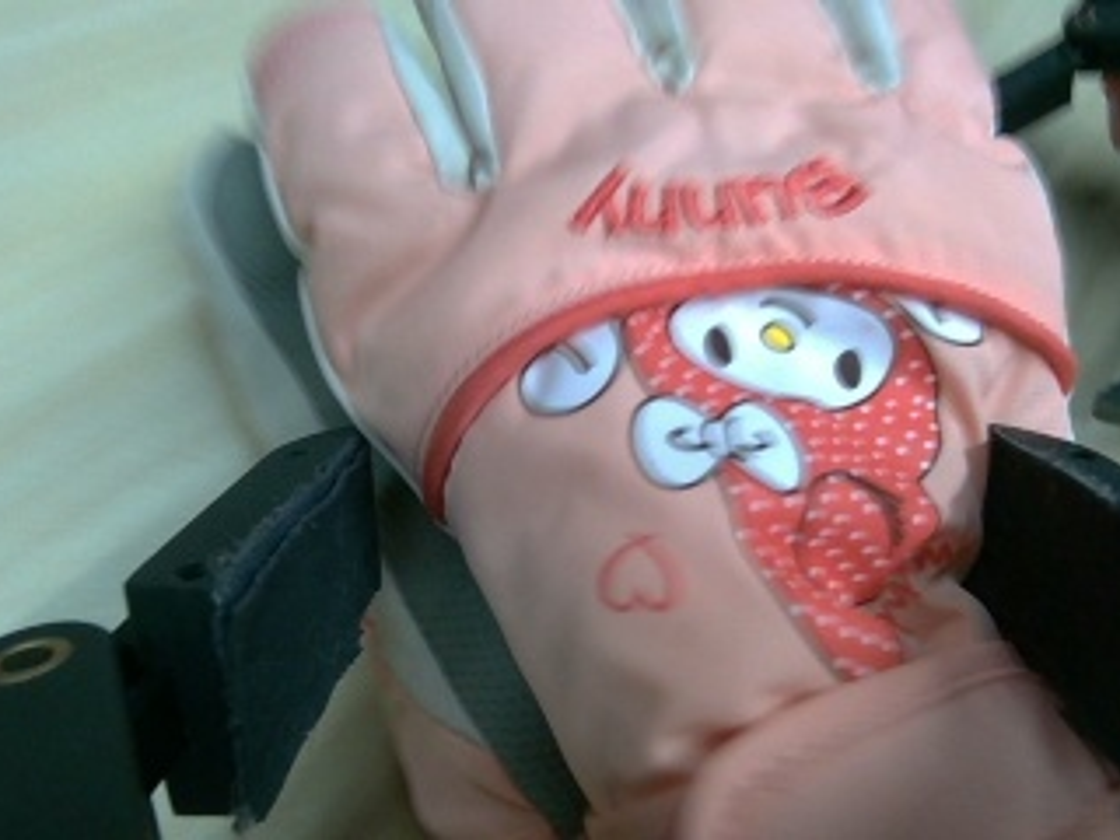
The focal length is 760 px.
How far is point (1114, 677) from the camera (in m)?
0.07
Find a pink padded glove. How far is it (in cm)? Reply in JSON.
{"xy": [673, 229], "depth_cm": 8.8}
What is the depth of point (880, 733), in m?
0.07
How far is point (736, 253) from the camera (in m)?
0.09
